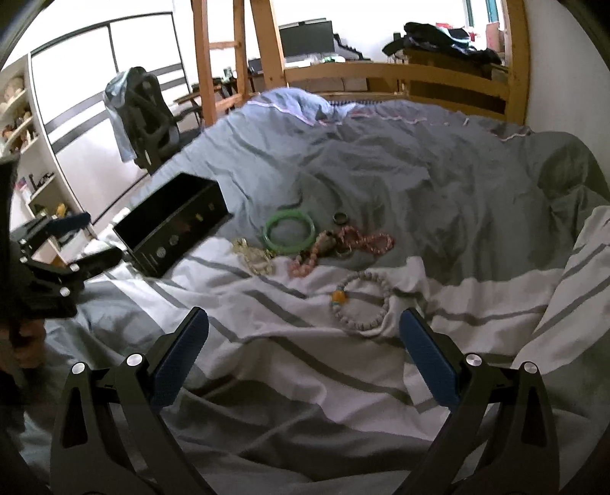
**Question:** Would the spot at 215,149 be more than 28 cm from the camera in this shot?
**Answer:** Yes.

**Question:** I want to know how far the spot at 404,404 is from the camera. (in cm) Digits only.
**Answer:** 15.8

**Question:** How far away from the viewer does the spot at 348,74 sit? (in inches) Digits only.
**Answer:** 30.1

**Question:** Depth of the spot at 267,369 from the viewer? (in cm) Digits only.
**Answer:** 18.2

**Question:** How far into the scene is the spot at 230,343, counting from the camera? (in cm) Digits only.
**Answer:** 18.8

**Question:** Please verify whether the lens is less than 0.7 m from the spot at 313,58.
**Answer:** No.

